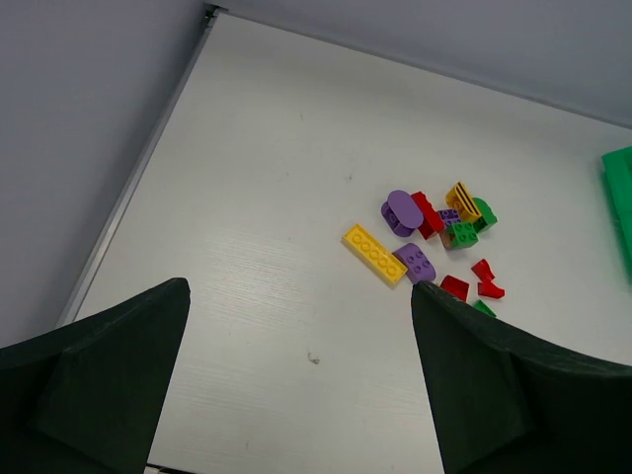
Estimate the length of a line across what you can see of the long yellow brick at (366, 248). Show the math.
True size ~ 9.4 cm
Opposite edges: (348, 231), (399, 278)
Size in pixels = sqrt((399 - 348)**2 + (278 - 231)**2) = 69 px
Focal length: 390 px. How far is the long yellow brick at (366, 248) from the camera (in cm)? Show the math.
Distance from the camera = focal length * true size / size in pixels = 390 * 9.4 / 69 = 53.1 cm
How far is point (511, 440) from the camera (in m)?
0.074
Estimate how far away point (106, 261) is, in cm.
47.4
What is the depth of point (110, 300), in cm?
45.5
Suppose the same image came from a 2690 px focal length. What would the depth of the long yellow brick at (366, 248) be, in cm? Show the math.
Distance from the camera = focal length * true size / size in pixels = 2690 * 9.4 / 69 = 366.5 cm
